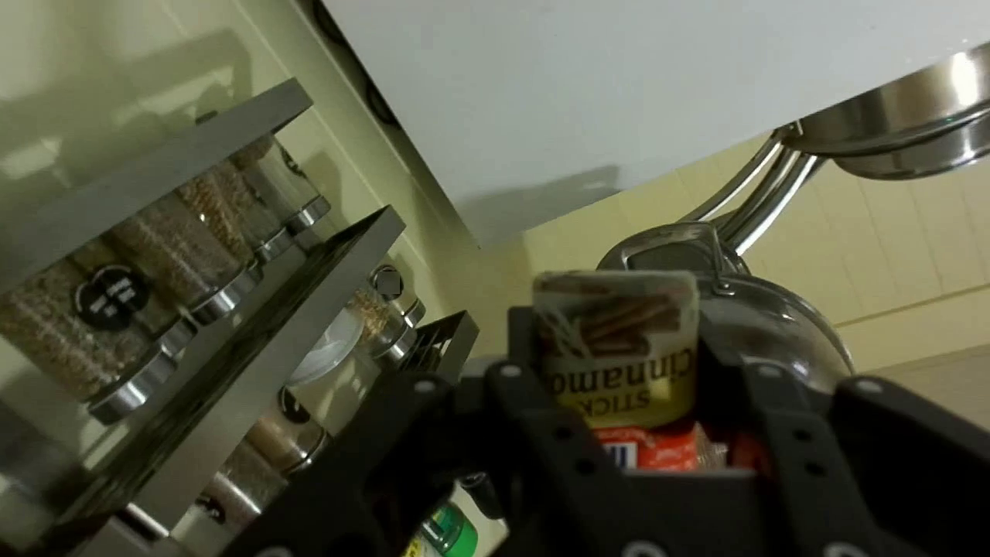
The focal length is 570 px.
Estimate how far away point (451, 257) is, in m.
0.714
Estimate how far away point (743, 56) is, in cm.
46.9
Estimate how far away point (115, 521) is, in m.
0.255
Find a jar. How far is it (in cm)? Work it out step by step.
Location: (163, 238)
Edge pixels: (159, 282), (209, 233)
Span in pixels = √((209 - 159)² + (282 - 233)²) = 70 px
Actual span ≈ 4.1 cm
Depth = focal length · actual span / span in pixels = 570 · 4.1 / 70 = 33.4 cm
